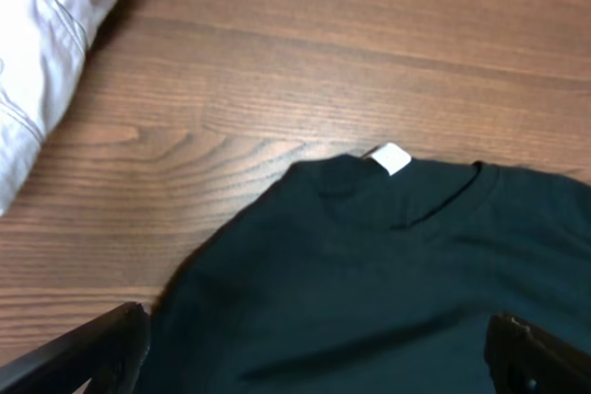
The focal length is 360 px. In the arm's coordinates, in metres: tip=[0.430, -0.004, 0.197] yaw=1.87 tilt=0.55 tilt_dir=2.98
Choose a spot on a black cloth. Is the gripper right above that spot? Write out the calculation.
Black cloth: pixel (336, 297)
Going straight down, the gripper lands at: (253, 247)
Error right in the image ≈ 0.072 m
Error up in the image ≈ -0.044 m
Image right, in the arm's axes = (cos(yaw), sin(yaw)) = (cos(1.87), sin(1.87)) = (-0.295, 0.956)
Image up, in the arm's axes = (-sin(yaw), cos(yaw)) = (-0.956, -0.295)
Move = error right × image right + error up × image up = 0.072 × (-0.295, 0.956) + (-0.044) × (-0.956, -0.295) = (0.021, 0.082) m
Target = tip + move = (0.430, -0.004) + (0.021, 0.082) = (0.451, 0.078) m
Distance to move = √(0.021² + 0.082²) = 0.085 m
Lined up (within 0.02 m)? 0.085 ≥ 0.02, so no
